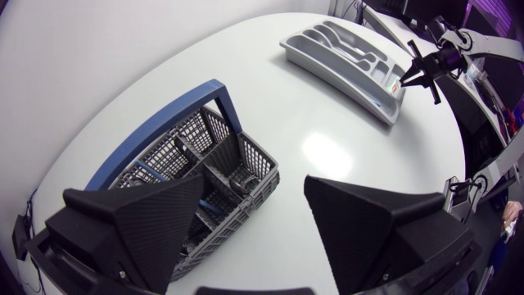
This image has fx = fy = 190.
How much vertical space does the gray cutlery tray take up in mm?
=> Roughly 57 mm.
